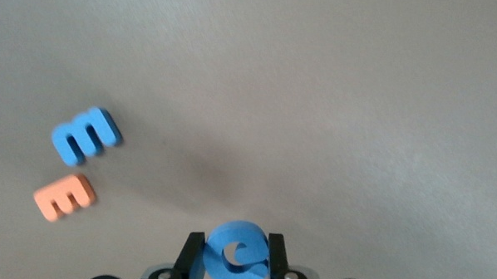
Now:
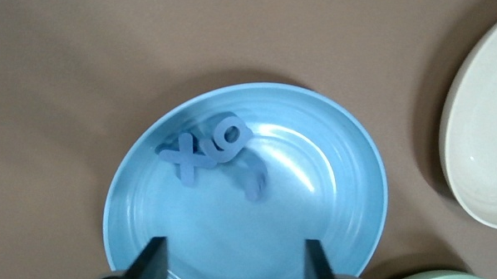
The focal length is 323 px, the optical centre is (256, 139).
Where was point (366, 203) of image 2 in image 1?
out of view
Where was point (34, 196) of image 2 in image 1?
out of view
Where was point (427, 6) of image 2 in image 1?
out of view
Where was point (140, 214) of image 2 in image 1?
out of view
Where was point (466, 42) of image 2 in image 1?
out of view
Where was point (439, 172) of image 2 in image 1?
out of view
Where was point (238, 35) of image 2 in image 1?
out of view
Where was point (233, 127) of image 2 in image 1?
out of view
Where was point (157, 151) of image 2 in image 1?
out of view
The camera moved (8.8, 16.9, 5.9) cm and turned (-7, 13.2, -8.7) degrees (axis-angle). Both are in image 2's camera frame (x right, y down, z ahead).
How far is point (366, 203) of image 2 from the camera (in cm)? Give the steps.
In image 1: out of view, so can't triangulate
Depth by eye ≈ 24.4 cm
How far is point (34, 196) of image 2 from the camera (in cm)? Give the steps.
In image 1: out of view, so can't triangulate
Depth by eye ≈ 20.7 cm
